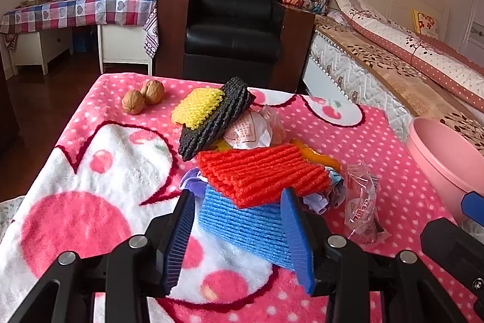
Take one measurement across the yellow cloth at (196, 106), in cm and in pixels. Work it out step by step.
True span: about 5.6 cm
Edges: (180, 123), (215, 88)
Span in the image = sqrt((215 - 180)^2 + (123 - 88)^2) = 49 px
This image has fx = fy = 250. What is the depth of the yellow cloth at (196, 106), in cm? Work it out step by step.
Distance from the camera = focal length * true span / span in the image = 250 * 5.6 / 49 = 28.6 cm
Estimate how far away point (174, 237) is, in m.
0.09
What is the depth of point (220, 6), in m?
1.59
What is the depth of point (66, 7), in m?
1.14
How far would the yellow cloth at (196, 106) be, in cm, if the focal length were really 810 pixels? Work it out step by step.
Distance from the camera = focal length * true span / span in the image = 810 * 5.6 / 49 = 92.6 cm
